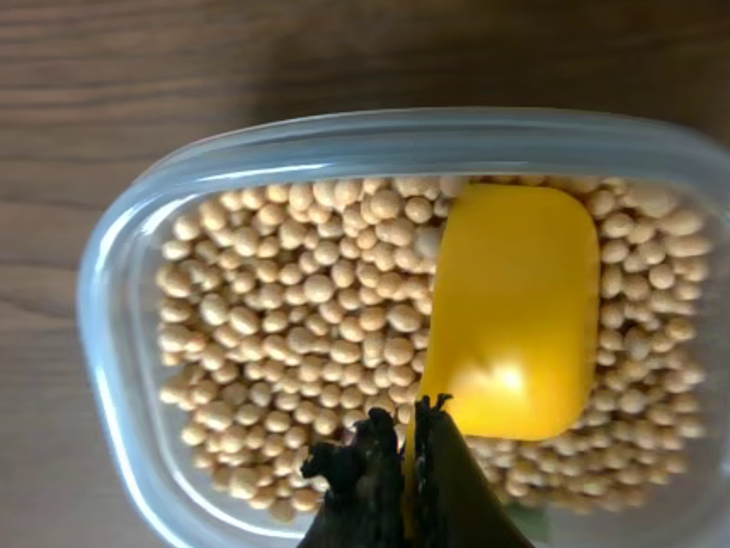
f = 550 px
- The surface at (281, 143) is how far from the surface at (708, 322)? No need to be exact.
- 0.11 metres
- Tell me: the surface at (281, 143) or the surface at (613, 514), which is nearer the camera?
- the surface at (281, 143)
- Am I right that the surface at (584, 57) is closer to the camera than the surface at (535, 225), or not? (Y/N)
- N
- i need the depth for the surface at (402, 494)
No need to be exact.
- 0.07 metres
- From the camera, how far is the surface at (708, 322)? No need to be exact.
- 0.13 metres
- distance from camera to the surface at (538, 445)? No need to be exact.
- 0.15 metres
